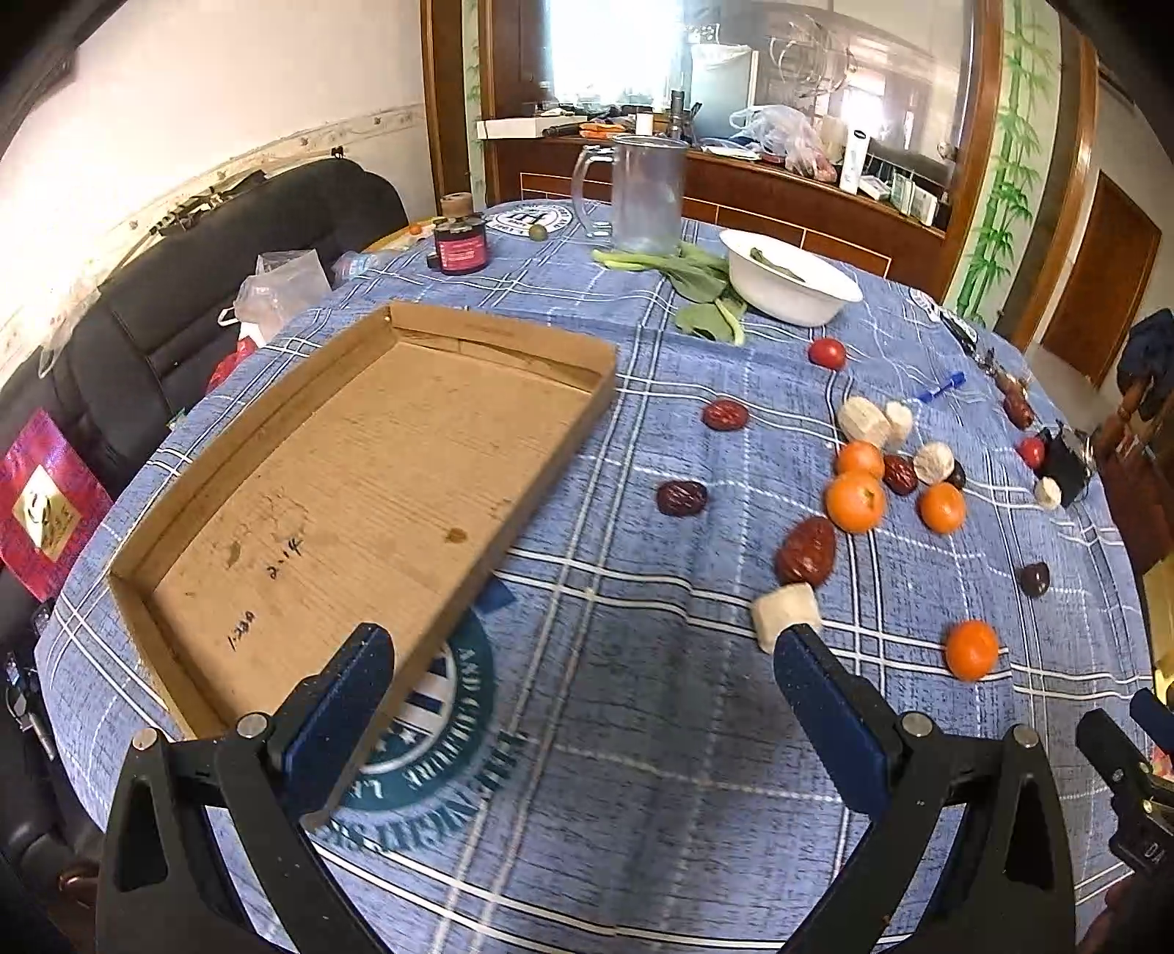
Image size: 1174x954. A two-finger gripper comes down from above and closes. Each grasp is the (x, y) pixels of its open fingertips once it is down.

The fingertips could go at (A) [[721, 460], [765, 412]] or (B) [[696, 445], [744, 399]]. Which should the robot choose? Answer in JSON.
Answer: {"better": "B", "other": "slips"}

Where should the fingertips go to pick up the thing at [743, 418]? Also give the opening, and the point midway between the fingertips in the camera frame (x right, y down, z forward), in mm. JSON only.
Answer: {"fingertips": [[690, 408], [758, 436]], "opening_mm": 48, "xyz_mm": [89, -46, 278]}

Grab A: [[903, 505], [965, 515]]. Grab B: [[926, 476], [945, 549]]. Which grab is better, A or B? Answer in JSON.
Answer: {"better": "A", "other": "blocked"}

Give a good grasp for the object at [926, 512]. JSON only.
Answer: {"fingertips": [[903, 500], [969, 532]]}

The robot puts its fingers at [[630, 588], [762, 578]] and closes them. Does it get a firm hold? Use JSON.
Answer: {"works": false, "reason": "misses"}

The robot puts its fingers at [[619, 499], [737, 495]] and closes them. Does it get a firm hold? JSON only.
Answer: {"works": true}

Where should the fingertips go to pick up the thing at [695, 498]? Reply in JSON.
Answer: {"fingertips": [[671, 476], [693, 531]]}

